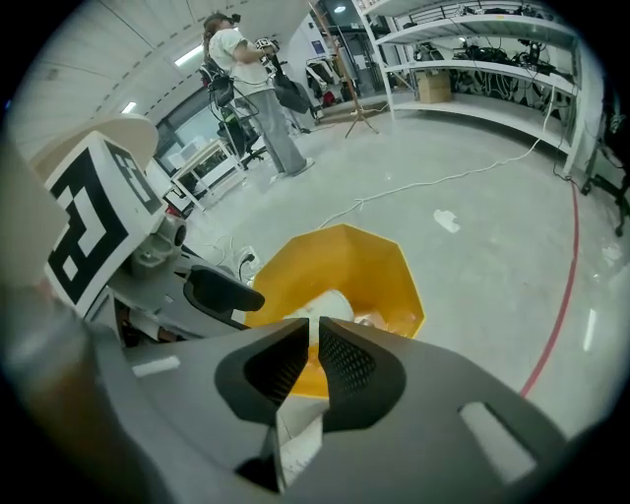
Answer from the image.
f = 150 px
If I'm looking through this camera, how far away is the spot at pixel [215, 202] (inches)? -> About 82.6in.
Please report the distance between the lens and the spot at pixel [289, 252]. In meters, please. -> About 0.253m.
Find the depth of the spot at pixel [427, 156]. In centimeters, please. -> About 70.6cm.
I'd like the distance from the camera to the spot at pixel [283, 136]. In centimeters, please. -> About 99.7cm.
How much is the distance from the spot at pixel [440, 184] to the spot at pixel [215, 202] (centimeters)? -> About 274.0cm.
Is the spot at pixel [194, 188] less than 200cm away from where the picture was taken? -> No.
